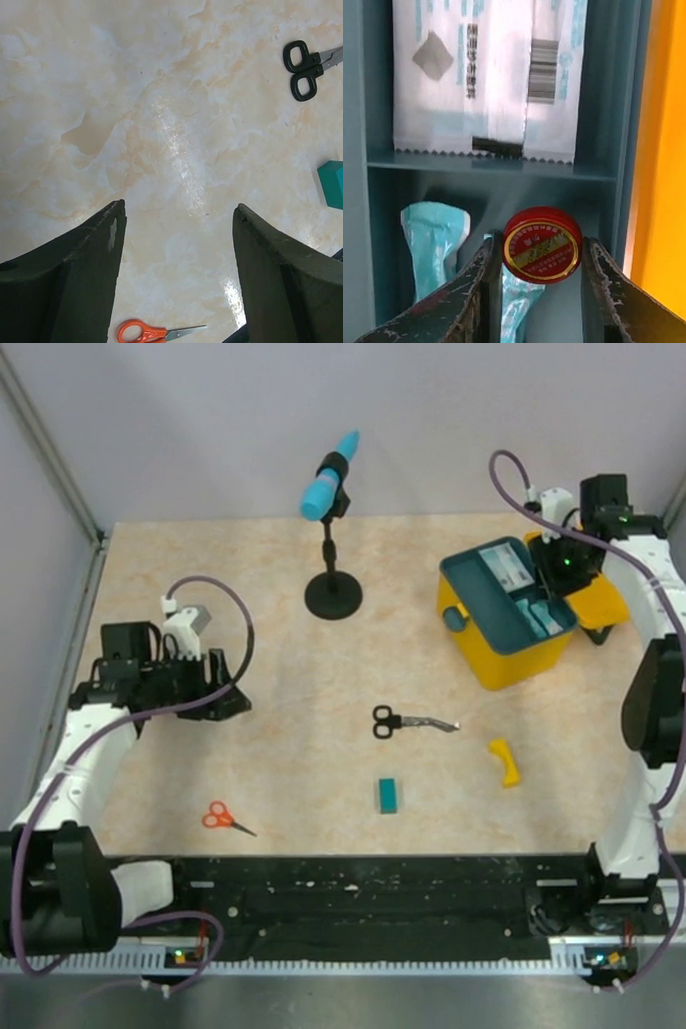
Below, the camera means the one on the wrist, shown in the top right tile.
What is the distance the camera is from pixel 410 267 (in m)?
0.167

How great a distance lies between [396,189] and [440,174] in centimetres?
1.6

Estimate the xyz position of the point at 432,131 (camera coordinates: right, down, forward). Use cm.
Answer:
(-2.6, -1.3, 15.4)

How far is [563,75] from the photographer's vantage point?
0.471ft

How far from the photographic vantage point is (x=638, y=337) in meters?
0.072

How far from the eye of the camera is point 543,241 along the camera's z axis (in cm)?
13.5

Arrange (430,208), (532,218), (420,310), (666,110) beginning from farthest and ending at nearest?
(666,110), (430,208), (532,218), (420,310)

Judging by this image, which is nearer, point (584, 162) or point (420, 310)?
point (420, 310)

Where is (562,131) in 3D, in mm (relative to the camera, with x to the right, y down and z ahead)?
(16, -13, 148)

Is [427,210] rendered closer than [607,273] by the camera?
No

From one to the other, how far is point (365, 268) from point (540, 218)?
7.4cm

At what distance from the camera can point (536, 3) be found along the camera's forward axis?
0.139 meters

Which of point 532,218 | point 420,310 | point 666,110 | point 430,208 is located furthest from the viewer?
point 666,110

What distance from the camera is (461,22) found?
0.142 m

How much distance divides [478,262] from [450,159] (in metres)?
0.045

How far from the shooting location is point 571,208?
16.0cm

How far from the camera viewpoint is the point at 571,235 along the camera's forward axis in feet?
0.440

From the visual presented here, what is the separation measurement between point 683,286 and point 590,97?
0.344ft

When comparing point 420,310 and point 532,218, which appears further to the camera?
point 532,218

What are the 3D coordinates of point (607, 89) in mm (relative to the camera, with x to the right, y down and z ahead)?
(30, -26, 146)

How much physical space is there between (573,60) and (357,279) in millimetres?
109

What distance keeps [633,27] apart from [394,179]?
0.091 meters

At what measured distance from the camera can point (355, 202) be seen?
0.165m
